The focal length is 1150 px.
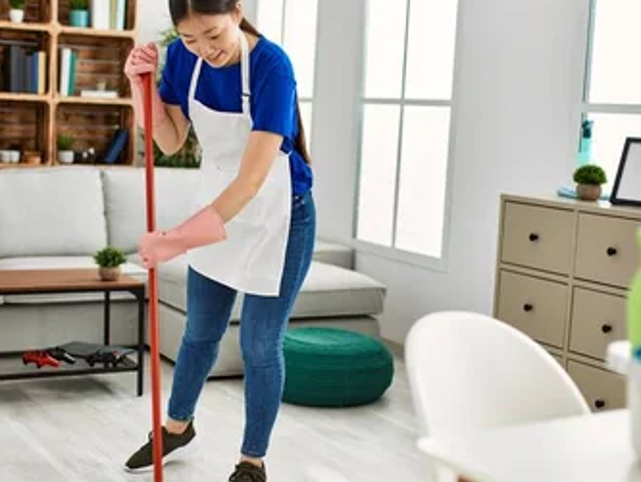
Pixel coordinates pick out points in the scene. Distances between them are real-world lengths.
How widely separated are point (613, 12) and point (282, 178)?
6.35 ft

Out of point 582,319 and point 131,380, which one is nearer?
point 582,319

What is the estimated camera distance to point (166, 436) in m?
3.47

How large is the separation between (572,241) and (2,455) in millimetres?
1978

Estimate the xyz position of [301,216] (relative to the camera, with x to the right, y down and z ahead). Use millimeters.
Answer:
(-52, -65, 3111)

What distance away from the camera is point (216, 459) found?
3.68 metres

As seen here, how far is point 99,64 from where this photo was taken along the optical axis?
6891 mm

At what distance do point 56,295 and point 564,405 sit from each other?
3.41 metres

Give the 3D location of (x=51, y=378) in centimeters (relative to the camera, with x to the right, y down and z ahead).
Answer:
(-108, 55, 466)

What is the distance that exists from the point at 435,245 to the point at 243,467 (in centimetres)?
231

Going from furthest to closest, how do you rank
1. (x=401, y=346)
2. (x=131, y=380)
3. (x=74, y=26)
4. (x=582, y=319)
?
(x=74, y=26) → (x=401, y=346) → (x=131, y=380) → (x=582, y=319)

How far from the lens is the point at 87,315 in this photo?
16.4 ft

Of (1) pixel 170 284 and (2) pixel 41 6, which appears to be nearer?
(1) pixel 170 284

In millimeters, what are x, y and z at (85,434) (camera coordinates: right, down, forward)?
(-789, 651, 3908)

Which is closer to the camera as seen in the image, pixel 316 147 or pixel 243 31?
pixel 243 31

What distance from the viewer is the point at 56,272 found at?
4.59 m

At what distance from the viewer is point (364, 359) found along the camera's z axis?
4460mm

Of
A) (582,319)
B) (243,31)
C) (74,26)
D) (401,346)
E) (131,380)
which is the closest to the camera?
(243,31)

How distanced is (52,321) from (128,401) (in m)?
0.74

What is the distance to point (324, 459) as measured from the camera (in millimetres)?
3739

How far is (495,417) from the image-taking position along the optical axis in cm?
174

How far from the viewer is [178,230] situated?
2728mm

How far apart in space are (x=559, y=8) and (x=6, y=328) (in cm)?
260
